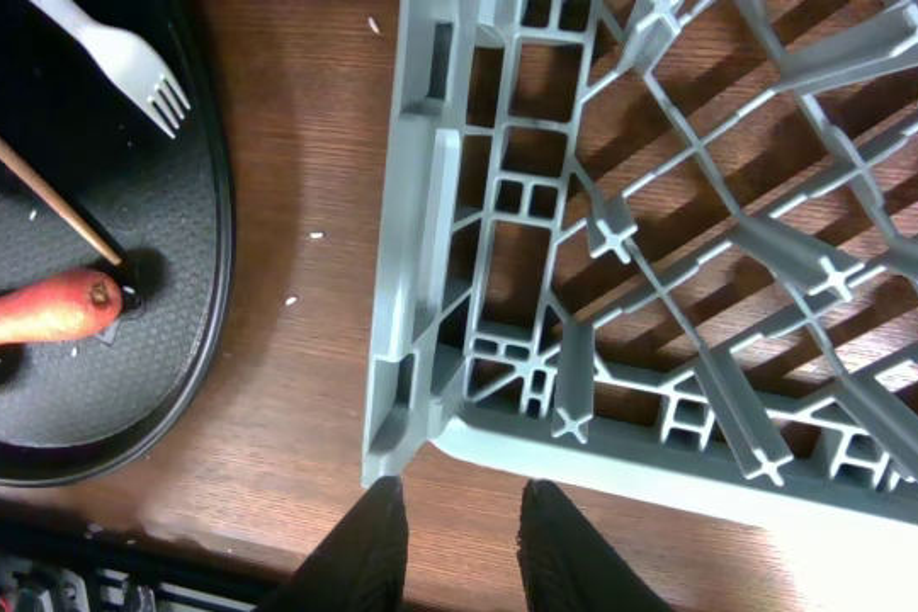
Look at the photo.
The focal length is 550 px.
State whether the chopstick seen at column 26, row 170 appears left or right of the gripper.
The answer is left.
